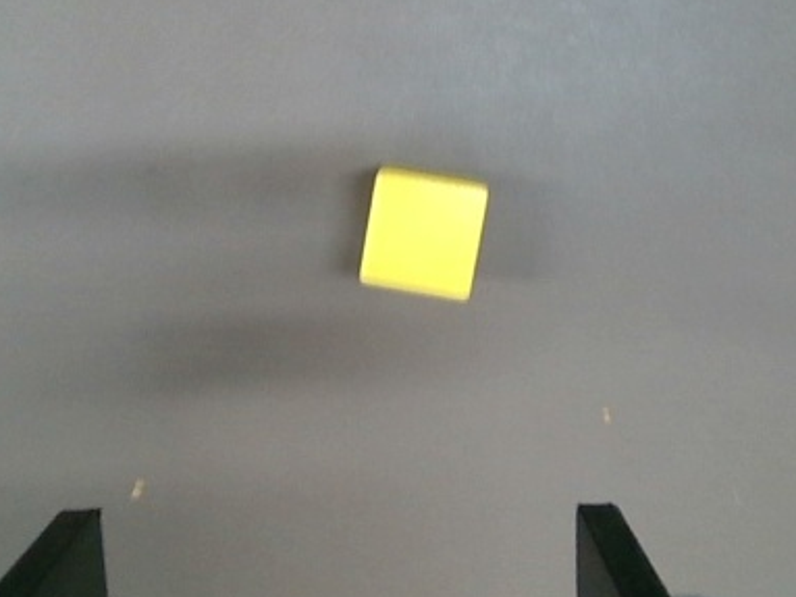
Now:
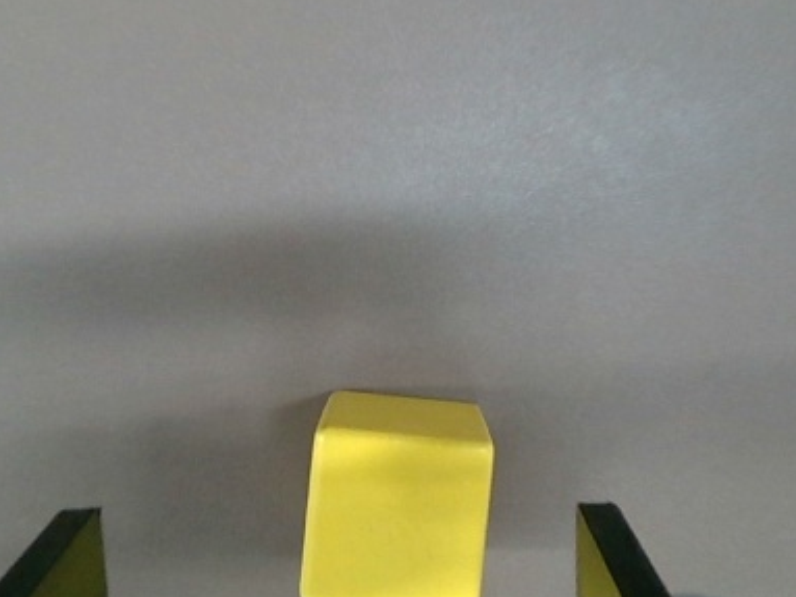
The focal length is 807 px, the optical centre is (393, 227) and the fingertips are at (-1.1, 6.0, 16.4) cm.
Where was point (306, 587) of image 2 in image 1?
[364, 273]
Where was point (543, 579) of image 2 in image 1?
[518, 304]
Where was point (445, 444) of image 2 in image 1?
[458, 186]
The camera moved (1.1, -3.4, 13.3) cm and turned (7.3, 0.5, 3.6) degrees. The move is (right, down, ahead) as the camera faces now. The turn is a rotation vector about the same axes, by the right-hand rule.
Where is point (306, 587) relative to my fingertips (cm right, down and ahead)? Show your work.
In image 1: (364, 273)
Lens distortion: small
With the camera's turn undone = (364, 273) rotated by (-7.3, -0.5, -3.6) degrees = (363, 379)
Disparity in y = 379 - 587 = -208 px
Pixels from centre = 379 - 227 = 152 px
Depth = (focal length × move down - pixels from centre × move ahead) / disparity = (807 × (-3.4) - 152 × 13.3) / (-208) = (-2743.8 - 2021.6) / (-208) = -4765.4 / (-208) = 22.9 cm
Right of the camera = (x - centre x) × depth / focal length = (306 - 393) × 22.9 / 807 = -2.5 cm
Down from the camera = (y - centre y) × depth / focal length = (587 - 227) × 22.9 / 807 = 10.2 cm
From the fingertips = (right, down, depth) - fingertips = (-2.5, 10.2, 22.9) - (-1.1, 6.0, 16.4) = (-1.4, 4.2, 6.5) cm
Would closing now pinch that exact spot? no
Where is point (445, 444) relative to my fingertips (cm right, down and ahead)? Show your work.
In image 1: (458, 186)
Lens distortion: small
With the camera's turn undone = (458, 186) rotated by (-7.3, -0.5, -3.6) degrees = (452, 285)
Disparity in y = 285 - 444 = -159 px
Pixels from centre = 285 - 227 = 58 px
Depth = (focal length × move down - pixels from centre × move ahead) / disparity = (807 × (-3.4) - 58 × 13.3) / (-159) = (-2743.8 - 771.4) / (-159) = -3515.2 / (-159) = 22.1 cm
Right of the camera = (x - centre x) × depth / focal length = (445 - 393) × 22.1 / 807 = 1.4 cm
Down from the camera = (y - centre y) × depth / focal length = (444 - 227) × 22.1 / 807 = 5.9 cm
From the fingertips = (right, down, depth) - fingertips = (1.4, 5.9, 22.1) - (-1.1, 6.0, 16.4) = (2.5, -0.1, 5.7) cm
Would closing now pinch that exact spot? no
